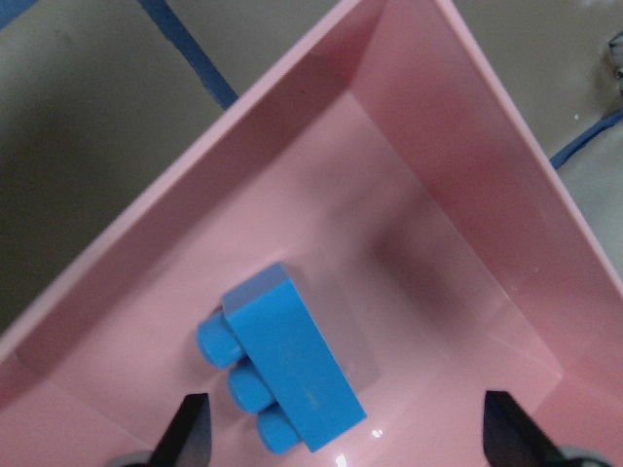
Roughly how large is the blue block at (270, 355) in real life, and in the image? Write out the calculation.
Physical span ≈ 9.8 cm
Edge pixels: (231, 290), (324, 445)
Apparent span = sqrt((324 - 231)^2 + (445 - 290)^2) = 181 px
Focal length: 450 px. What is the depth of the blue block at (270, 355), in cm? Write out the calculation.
Distance from the camera = focal length * physical span / apparent span = 450 * 9.8 / 181 = 24.4 cm
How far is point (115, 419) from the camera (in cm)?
24.8
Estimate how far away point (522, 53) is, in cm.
28.2
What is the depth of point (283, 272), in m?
0.236
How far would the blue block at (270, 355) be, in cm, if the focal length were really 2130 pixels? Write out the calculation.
Distance from the camera = focal length * physical span / apparent span = 2130 * 9.8 / 181 = 115.3 cm
